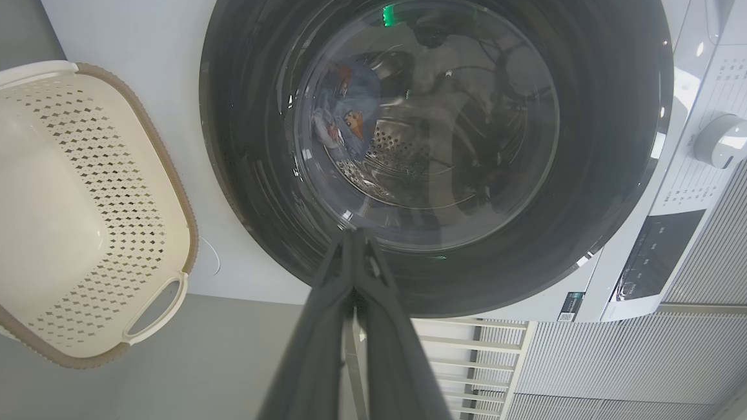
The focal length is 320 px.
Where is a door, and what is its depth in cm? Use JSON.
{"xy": [241, 148], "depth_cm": 34.2}
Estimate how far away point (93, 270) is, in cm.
40.7
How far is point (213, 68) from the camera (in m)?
0.305
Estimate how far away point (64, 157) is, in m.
0.377
